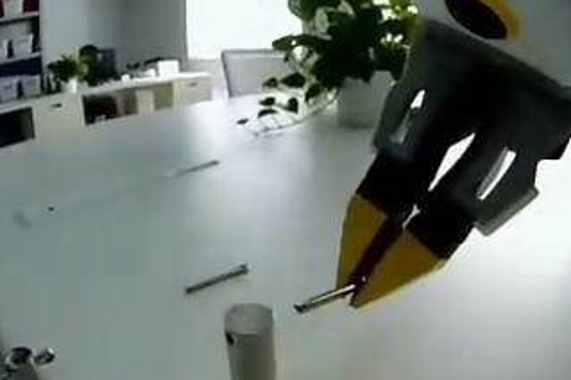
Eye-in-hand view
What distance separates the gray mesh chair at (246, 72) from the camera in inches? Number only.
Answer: 64.1
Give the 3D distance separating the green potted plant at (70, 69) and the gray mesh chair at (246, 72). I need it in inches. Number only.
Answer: 74.7
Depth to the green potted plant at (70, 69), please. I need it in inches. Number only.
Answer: 105.5
